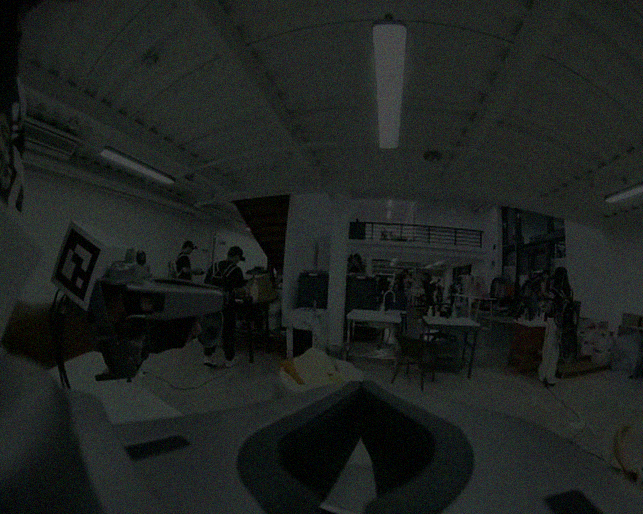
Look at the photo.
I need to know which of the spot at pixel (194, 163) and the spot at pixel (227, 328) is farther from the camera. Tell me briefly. The spot at pixel (194, 163), it's more distant.
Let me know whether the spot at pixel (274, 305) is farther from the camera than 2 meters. Yep
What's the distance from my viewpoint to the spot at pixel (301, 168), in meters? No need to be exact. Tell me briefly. The camera is 3.0 meters from the spot at pixel (301, 168).
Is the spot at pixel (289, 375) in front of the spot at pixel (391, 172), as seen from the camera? Yep
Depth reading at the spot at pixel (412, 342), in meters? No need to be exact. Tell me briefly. Somewhere near 1.8 meters.
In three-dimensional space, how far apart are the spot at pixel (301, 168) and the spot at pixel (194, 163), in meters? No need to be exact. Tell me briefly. Somewhere around 1.7 meters.
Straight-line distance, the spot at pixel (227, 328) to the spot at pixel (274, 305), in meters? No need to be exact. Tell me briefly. Approximately 1.1 meters.
